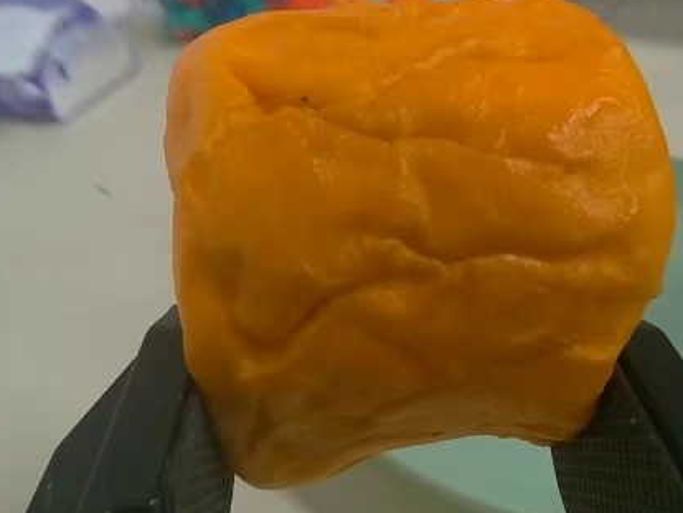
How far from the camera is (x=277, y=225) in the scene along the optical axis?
64 mm

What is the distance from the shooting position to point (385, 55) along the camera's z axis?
0.072 m

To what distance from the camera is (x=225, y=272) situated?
0.218 ft

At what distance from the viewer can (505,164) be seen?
2.58 inches

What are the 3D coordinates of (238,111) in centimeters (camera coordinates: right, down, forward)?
(-1.1, -1.5, 6.8)

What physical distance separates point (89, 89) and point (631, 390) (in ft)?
1.447

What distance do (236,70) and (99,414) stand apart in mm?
40

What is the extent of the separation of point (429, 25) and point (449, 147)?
0.063ft

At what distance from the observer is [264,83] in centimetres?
6.9

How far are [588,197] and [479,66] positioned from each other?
0.059 feet

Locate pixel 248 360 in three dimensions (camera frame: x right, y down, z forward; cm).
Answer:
(-1.0, 1.1, 6.8)

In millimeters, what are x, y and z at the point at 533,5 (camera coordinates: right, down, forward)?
(23, -30, 78)

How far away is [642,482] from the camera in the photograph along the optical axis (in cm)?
6.8

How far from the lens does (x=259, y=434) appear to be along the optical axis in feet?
0.245

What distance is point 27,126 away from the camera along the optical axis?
42.7 cm

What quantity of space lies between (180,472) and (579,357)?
0.043m

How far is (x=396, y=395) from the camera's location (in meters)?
0.071
